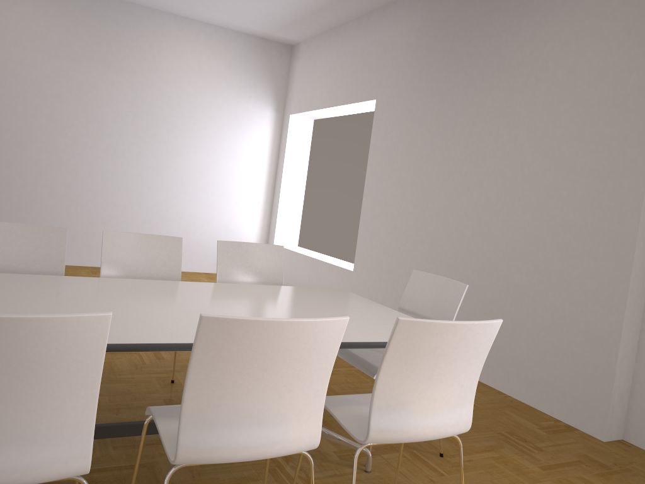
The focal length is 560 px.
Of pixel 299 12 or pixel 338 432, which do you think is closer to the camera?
pixel 338 432

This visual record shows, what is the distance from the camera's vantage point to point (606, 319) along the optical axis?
11.7 feet

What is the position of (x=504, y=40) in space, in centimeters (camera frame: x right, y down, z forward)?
(149, -155, 456)

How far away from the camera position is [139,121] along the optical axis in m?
7.49

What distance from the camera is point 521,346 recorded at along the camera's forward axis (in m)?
4.14

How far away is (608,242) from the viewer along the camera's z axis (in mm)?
3597

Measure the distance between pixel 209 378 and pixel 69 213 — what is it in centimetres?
637

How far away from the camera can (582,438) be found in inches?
138

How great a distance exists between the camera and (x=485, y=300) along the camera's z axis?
4489mm

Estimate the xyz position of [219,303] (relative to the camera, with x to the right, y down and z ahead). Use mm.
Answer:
(-492, 350, 2671)

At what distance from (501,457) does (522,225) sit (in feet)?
5.92

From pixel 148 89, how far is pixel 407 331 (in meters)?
6.61

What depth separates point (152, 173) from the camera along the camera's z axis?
7.65 meters

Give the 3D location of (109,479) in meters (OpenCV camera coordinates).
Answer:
(-0.89, 1.04, 2.34)

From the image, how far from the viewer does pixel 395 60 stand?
19.4 feet

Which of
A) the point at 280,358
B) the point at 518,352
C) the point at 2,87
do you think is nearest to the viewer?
the point at 280,358

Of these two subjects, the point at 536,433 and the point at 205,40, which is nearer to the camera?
the point at 536,433

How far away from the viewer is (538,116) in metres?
4.19

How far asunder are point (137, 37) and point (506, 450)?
6643mm

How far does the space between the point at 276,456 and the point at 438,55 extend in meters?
4.46

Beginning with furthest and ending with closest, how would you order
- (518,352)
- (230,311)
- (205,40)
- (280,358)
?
(205,40), (518,352), (230,311), (280,358)

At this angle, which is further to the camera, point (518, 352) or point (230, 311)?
point (518, 352)

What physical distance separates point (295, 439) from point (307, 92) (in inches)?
258
